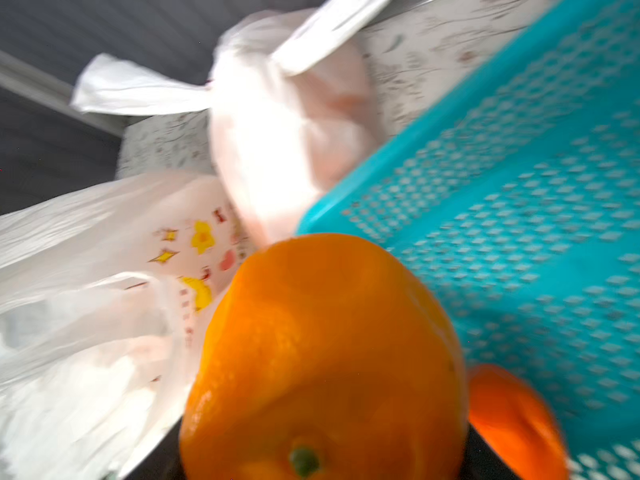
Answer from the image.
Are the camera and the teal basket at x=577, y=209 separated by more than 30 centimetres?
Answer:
No
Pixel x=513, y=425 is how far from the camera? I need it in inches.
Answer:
Pixel x=513, y=425 sits about 6.5 inches away.
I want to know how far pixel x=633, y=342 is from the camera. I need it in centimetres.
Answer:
I'd say 17.6 centimetres.
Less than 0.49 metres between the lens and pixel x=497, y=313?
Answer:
Yes
